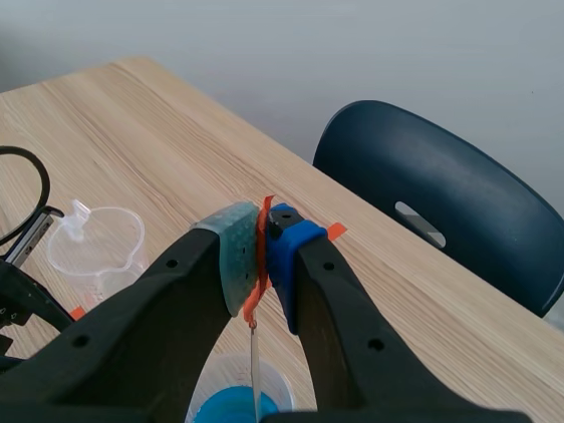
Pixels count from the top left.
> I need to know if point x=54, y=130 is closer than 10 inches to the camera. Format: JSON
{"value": false}
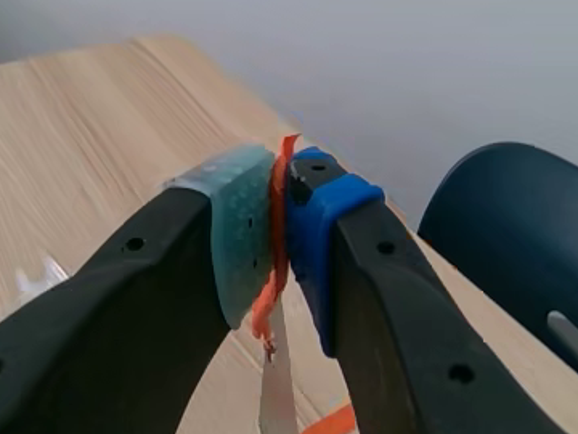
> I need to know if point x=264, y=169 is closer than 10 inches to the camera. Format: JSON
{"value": true}
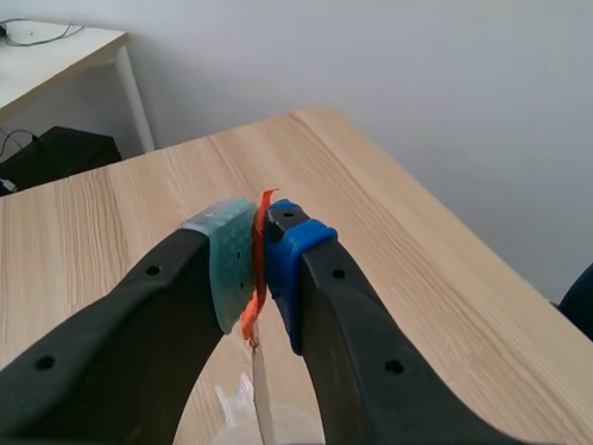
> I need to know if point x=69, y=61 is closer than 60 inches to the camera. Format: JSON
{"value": true}
